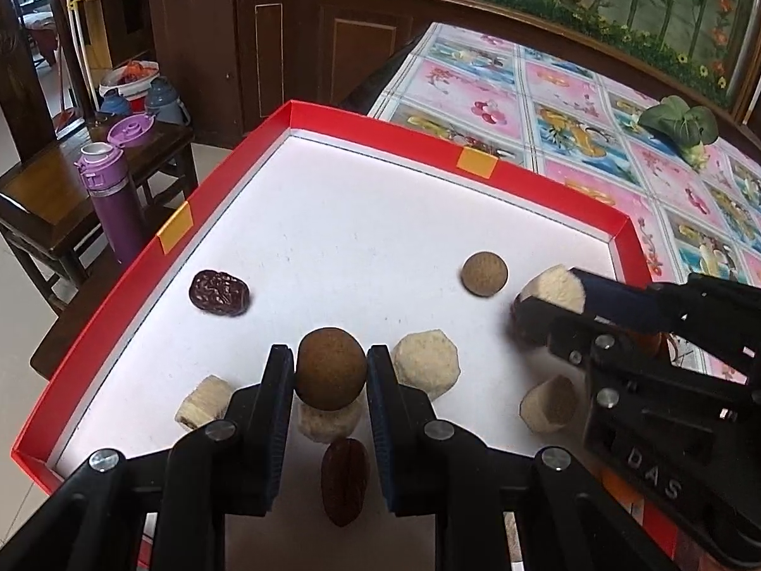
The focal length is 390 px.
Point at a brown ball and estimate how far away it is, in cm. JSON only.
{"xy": [331, 370], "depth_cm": 10.9}
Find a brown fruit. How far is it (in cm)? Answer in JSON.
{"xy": [345, 462], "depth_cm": 12.0}
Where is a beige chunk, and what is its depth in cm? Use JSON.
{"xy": [426, 362], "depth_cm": 13.3}
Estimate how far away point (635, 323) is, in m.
0.12
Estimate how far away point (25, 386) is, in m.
0.81
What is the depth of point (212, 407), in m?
0.12
